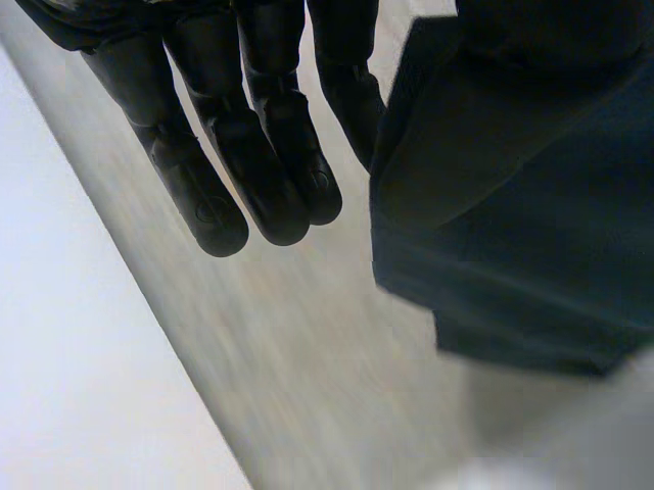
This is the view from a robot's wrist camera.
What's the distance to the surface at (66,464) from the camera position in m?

0.541 m

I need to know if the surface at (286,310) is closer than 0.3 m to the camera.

no

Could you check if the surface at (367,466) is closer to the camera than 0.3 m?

no

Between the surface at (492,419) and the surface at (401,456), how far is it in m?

0.143 m

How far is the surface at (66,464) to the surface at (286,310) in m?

0.362 m

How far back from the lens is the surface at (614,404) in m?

0.539 m

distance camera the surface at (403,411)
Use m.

0.591 m

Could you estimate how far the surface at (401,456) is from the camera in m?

0.587 m

